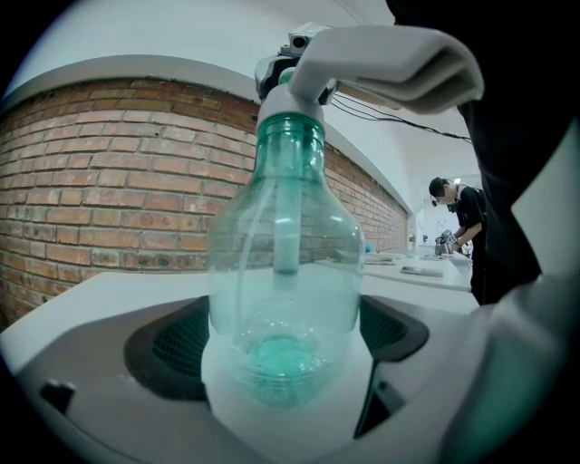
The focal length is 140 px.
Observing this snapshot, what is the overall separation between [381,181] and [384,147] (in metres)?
0.40

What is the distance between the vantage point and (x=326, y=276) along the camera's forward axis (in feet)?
0.23

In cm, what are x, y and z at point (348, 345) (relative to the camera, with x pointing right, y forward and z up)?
(7.4, 13.3, -14.1)

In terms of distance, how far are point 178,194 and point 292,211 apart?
0.45m

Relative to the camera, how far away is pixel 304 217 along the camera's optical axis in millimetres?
70

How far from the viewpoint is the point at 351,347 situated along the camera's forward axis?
0.13 meters

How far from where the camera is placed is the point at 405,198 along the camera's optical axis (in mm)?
1596

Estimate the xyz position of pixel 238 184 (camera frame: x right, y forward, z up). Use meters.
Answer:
(-0.176, 0.455, 0.170)

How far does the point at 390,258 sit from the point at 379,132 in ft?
4.26

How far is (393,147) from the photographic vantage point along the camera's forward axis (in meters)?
1.34

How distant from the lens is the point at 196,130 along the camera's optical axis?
35.6 centimetres

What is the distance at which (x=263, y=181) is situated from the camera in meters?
0.08

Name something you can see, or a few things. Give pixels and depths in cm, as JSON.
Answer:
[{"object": "spray bottle", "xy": [285, 264], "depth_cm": 6.7}]

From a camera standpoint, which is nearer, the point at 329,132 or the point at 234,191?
the point at 234,191

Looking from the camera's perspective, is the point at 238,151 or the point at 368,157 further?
the point at 368,157

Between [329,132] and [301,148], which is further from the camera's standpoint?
[329,132]

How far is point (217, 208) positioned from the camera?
0.41 m

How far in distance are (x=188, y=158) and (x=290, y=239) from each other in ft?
1.62
